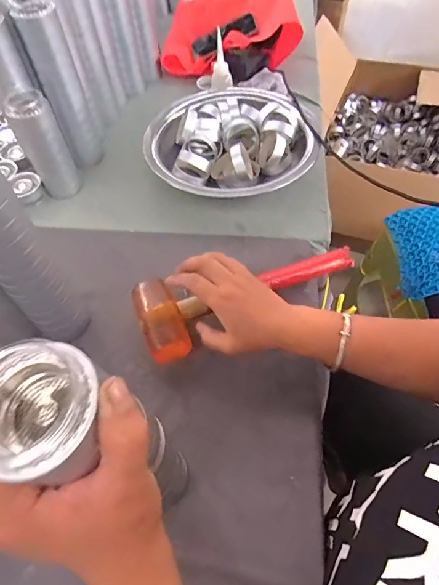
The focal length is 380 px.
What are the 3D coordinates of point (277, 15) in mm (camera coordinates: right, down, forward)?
(132, -625, 850)

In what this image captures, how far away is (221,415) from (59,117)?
0.550 meters

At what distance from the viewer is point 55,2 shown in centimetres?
54.5

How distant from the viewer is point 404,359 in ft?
1.283

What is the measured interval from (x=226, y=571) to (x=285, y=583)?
59 mm

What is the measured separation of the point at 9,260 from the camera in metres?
0.394

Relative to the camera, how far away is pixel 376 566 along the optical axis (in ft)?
0.841

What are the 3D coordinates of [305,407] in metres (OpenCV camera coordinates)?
(0.107, 0.142, 0.463)

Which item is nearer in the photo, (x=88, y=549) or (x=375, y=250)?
(x=88, y=549)

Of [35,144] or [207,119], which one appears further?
[207,119]

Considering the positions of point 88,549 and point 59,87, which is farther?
point 59,87

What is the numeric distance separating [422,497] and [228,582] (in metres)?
0.221

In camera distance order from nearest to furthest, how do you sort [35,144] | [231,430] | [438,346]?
[438,346], [231,430], [35,144]

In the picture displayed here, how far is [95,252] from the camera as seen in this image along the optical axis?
607mm

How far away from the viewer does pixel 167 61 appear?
844 mm

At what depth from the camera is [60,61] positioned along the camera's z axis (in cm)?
58.4

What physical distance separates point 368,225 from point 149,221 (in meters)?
0.633

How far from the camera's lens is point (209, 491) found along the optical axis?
0.411 meters

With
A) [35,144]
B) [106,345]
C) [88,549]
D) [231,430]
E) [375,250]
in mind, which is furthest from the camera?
[375,250]

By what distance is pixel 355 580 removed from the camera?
266mm

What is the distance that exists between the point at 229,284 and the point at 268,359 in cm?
11.9

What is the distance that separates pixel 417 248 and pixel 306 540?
65.5 cm

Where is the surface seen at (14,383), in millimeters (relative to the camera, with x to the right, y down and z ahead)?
(-103, 46, 189)
